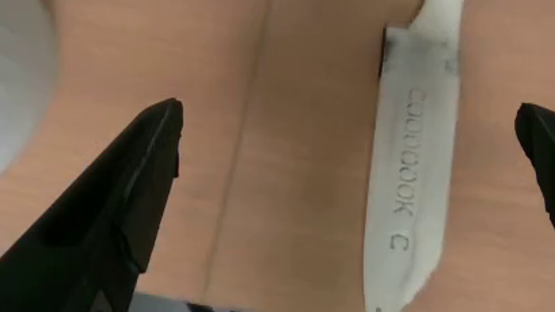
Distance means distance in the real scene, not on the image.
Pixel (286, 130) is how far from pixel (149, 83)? 9.3 cm or so.
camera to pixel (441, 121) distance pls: I'd say 25.2 cm.
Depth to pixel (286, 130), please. Roughly 27.3 cm.
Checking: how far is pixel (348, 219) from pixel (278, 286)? Estimated: 5.4 cm.
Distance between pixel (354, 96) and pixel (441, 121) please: roughly 5.5 cm
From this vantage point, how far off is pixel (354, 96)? About 27.3 cm from the camera.
